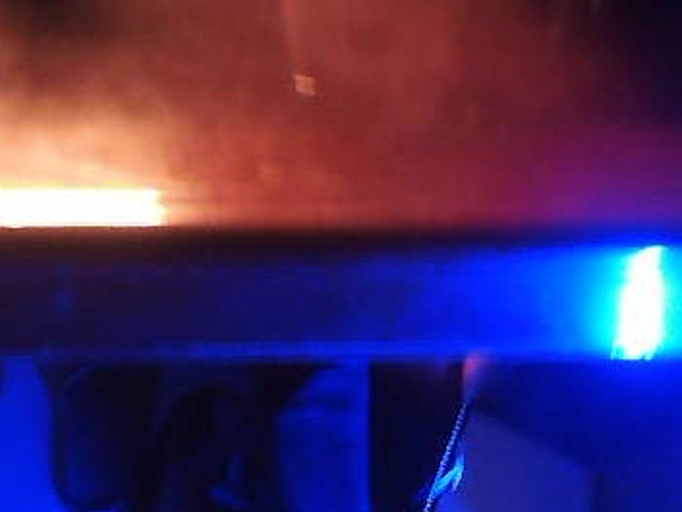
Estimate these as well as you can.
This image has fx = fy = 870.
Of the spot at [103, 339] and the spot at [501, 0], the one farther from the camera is the spot at [501, 0].
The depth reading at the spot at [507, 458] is 33.1 in.
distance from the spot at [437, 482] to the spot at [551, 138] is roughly 21.3 in
